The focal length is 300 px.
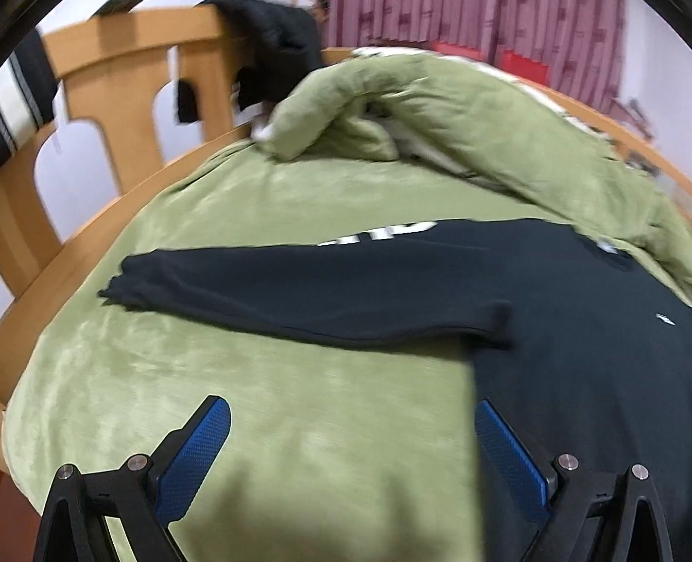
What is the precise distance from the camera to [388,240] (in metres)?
0.33

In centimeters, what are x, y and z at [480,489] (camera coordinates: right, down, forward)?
(9.6, 14.5, 15.9)

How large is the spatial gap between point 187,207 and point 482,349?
0.46m

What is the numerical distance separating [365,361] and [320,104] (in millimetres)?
457

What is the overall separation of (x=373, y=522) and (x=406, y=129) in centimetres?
61.1

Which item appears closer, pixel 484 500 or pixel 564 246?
pixel 484 500

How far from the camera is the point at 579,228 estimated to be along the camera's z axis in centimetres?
45.7

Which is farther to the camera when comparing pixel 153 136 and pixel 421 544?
pixel 153 136

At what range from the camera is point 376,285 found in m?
0.29

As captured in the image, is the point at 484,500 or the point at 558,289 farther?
the point at 558,289

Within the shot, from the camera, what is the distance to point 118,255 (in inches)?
13.25

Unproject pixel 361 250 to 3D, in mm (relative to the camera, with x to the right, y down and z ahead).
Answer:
(16, -32, 317)

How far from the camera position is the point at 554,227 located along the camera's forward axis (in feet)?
1.38

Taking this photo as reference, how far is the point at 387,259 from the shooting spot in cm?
30.9

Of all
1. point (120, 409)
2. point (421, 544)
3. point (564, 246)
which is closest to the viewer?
point (421, 544)

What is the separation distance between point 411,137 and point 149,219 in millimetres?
498

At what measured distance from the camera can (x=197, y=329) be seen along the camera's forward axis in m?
0.26

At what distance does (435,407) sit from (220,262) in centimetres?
25.4

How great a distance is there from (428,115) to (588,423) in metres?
0.53

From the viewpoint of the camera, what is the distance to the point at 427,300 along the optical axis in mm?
262

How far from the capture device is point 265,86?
59.2 centimetres

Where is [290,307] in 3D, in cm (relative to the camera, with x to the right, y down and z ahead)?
(-5.1, 2.4, 27.2)

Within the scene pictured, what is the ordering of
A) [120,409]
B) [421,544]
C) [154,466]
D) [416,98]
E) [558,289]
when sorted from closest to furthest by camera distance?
[154,466]
[421,544]
[120,409]
[558,289]
[416,98]
